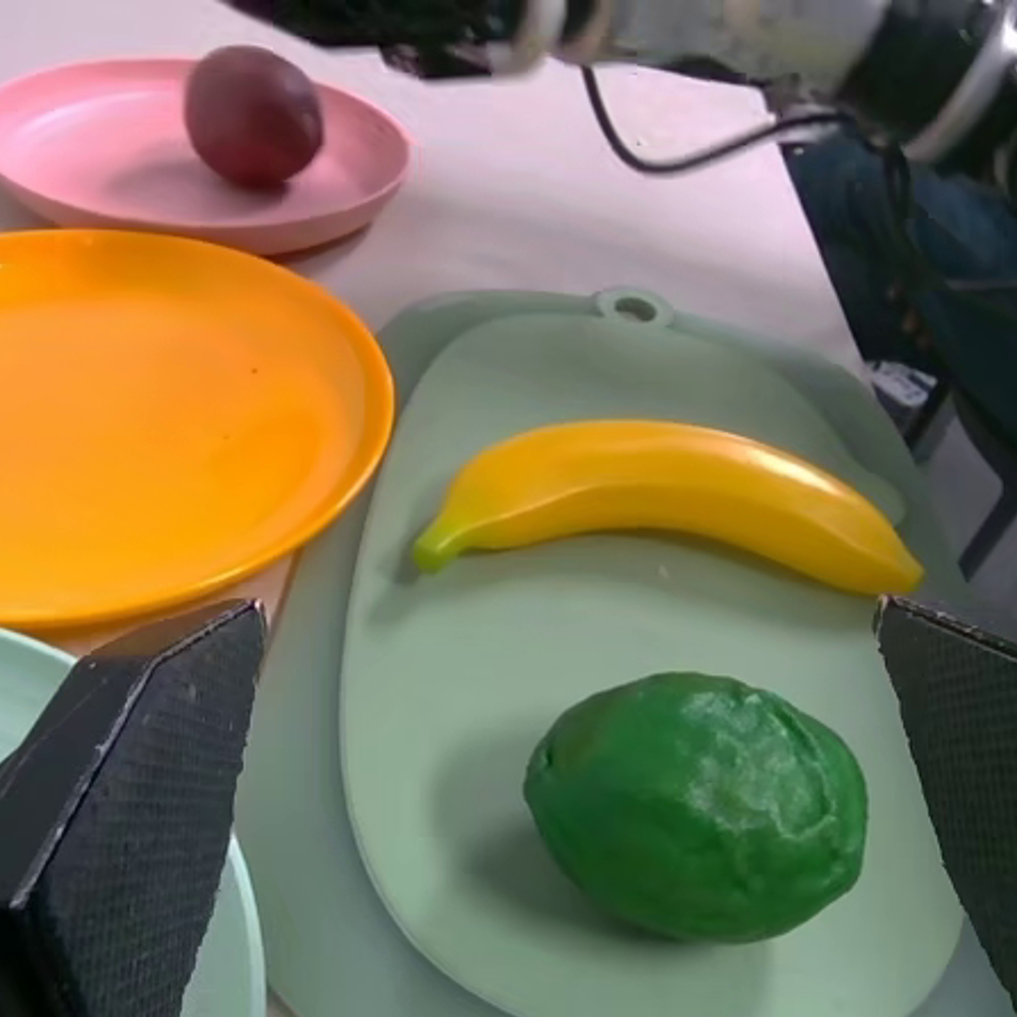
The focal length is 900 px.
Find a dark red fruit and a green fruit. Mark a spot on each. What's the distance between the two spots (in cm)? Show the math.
Dark red fruit: at (251, 108), depth ≈ 39.1 cm
Green fruit: at (701, 806), depth ≈ 16.6 cm
Difference across the image ≈ 28.3 cm
Depth difference = 39.1 - 16.6 = 22.5 cm
Distance = √(difference across the image² + depth difference²) = √(28.3² + 22.5²) = 36.2 cm
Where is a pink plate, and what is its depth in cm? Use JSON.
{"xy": [85, 142], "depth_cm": 42.5}
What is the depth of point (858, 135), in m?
0.34
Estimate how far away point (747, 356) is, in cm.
38.0
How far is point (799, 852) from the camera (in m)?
0.17
